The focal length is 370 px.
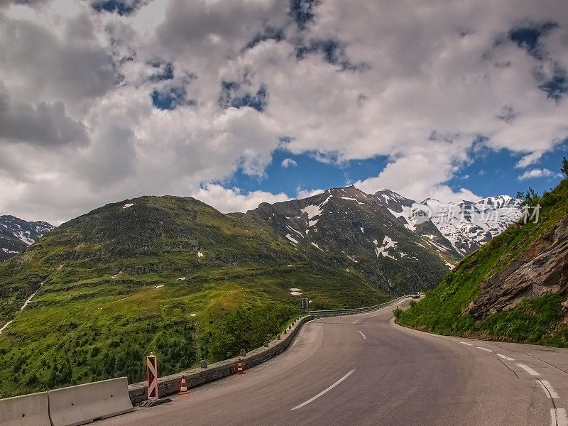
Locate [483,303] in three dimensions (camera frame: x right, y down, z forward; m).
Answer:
(13.67, 6.19, 25.41)

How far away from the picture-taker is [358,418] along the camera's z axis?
791 cm

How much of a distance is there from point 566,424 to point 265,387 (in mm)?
7930

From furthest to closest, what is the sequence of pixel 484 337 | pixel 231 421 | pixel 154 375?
pixel 484 337 > pixel 154 375 > pixel 231 421

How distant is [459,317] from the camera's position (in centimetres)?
2822

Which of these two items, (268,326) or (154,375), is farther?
(268,326)

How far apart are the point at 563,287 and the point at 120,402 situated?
2176 cm

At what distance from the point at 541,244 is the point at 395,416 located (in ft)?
68.6

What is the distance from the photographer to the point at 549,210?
2833 centimetres

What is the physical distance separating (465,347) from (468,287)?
14.2 m

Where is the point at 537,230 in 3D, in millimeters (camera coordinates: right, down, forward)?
(17771, 1218, 26000)

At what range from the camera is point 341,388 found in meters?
10.9

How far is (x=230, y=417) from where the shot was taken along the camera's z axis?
857 cm

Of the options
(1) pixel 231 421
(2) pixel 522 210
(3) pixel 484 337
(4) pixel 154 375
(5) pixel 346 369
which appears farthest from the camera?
(2) pixel 522 210

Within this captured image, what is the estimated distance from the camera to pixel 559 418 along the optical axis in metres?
7.17

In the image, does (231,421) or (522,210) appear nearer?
(231,421)

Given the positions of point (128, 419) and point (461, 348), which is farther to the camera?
point (461, 348)

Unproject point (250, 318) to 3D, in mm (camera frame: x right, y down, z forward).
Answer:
(-3366, 10523, 37062)

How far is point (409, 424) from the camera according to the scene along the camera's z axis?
7422mm

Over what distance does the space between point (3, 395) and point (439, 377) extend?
94.7 meters

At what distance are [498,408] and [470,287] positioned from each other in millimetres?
25351

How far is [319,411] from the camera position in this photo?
28.3ft

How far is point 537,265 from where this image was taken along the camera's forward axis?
22.2m
